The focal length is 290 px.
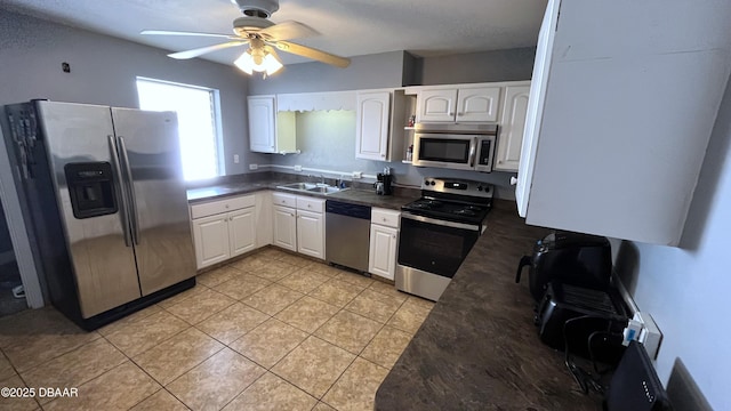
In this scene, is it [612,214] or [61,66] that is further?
[61,66]

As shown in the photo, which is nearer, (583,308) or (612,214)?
(612,214)

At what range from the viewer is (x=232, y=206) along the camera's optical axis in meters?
3.44

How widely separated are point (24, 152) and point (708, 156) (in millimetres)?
3759

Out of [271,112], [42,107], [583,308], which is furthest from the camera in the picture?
[271,112]

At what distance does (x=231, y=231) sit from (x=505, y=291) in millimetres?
3114

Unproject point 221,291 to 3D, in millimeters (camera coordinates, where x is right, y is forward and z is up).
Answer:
(-1498, 2975, -894)

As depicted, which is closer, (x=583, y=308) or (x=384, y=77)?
(x=583, y=308)

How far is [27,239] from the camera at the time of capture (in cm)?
251

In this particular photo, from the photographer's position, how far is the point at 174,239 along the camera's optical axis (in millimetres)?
2770

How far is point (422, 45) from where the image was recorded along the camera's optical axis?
2.79m

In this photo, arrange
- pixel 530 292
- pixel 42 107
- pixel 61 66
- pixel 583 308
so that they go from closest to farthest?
1. pixel 583 308
2. pixel 530 292
3. pixel 42 107
4. pixel 61 66

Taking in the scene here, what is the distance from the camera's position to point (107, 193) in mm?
2303

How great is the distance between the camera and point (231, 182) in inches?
159

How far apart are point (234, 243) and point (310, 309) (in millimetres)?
1462

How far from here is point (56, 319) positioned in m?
2.44

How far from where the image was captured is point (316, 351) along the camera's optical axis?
7.16 ft

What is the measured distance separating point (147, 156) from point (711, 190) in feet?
10.8

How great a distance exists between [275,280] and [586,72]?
3.18 m

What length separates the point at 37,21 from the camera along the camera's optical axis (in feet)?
7.72

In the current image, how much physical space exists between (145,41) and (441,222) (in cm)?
348

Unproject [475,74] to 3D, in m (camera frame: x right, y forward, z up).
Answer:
(1.14, 2.96, 1.35)

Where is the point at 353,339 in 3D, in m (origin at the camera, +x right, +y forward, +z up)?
(-0.10, 2.32, -1.09)
